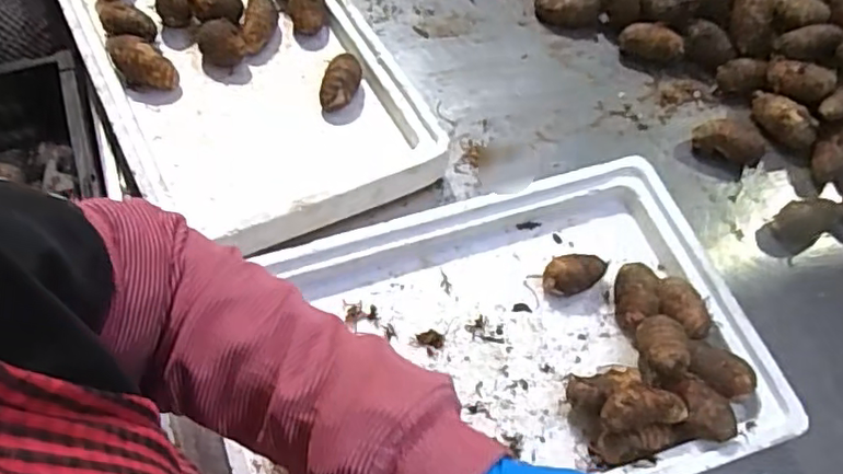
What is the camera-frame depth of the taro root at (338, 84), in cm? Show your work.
Opposite edges: (352, 54), (326, 116)
Real span parallel to the image plane ≈ 7.1 cm
Apparent span = √((352 − 326)² + (116 − 54)²) = 67 px
Focal length ≈ 670 px
Depth = focal length × real span / apparent span = 670 × 7.1 / 67 = 71.0 cm
